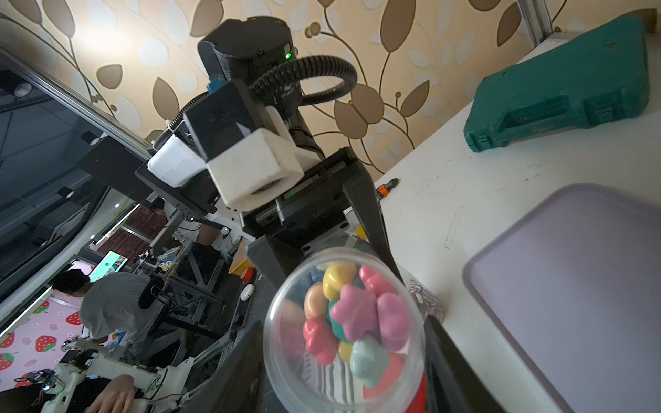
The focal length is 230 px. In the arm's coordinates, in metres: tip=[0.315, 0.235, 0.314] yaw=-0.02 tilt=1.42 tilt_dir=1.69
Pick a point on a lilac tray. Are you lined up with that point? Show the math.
Lilac tray: pixel (563, 280)
Going straight down, the gripper lands at: (339, 335)
Error right in the image: about 0.105 m
Error up in the image: about 0.129 m
Image right, in the arm's axes = (cos(yaw), sin(yaw)) = (cos(-0.02), sin(-0.02)) = (1.000, -0.020)
Image up, in the arm's axes = (-sin(yaw), cos(yaw)) = (0.020, 1.000)
Move = error right * image right + error up * image up = 0.105 * (1.000, -0.020) + 0.129 * (0.020, 1.000) = (0.108, 0.127) m
Goal = tip + move = (0.315, 0.235) + (0.108, 0.127) = (0.423, 0.362) m
Length of the move = sqrt(0.108^2 + 0.127^2) = 0.167 m
Lined up (within 0.02 m)? 0.167 >= 0.02, so no
